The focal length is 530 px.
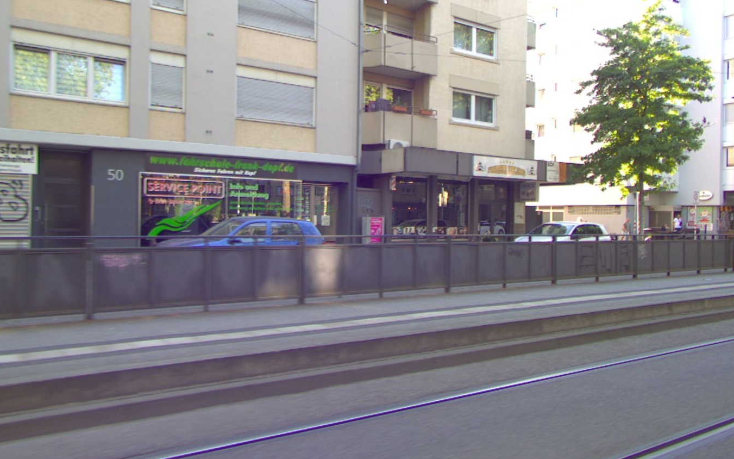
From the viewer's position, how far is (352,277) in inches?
321

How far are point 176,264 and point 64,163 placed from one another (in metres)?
10.3

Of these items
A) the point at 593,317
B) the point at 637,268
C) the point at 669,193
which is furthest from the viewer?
the point at 669,193

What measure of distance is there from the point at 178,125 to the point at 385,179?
7733 millimetres

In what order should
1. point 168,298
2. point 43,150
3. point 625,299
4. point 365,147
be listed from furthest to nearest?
1. point 365,147
2. point 43,150
3. point 625,299
4. point 168,298

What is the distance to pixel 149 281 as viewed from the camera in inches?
250

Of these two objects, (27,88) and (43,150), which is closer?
(27,88)

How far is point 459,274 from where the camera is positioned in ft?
31.4

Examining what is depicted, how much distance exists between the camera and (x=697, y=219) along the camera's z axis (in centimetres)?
3772

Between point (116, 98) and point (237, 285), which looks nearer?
point (237, 285)

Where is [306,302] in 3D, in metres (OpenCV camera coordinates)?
(-0.87, 0.99, 7.58)

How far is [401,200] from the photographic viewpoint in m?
27.3

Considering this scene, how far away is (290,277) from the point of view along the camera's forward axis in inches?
299

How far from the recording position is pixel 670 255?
13827 mm

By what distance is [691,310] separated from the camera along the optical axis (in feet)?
28.8

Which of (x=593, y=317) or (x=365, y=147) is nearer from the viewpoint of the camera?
(x=593, y=317)

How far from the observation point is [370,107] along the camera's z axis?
64.8 ft

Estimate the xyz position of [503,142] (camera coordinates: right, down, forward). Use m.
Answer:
(5.75, -3.56, 23.50)

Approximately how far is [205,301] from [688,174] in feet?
128

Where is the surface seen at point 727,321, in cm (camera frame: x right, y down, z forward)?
(538, 132, 872)

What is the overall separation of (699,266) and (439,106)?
33.1 ft

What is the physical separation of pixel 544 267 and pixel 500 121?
13614mm

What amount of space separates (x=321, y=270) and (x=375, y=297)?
96cm
